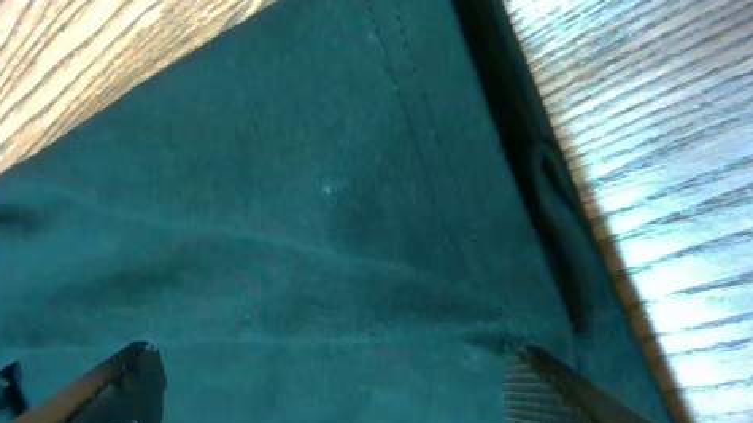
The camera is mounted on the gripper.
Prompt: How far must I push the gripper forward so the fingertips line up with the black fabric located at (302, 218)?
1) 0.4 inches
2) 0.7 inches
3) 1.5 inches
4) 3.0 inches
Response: 4) 3.0 inches

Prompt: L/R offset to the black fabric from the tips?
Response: 0.4 inches to the left

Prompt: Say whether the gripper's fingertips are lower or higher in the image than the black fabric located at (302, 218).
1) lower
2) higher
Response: 1) lower

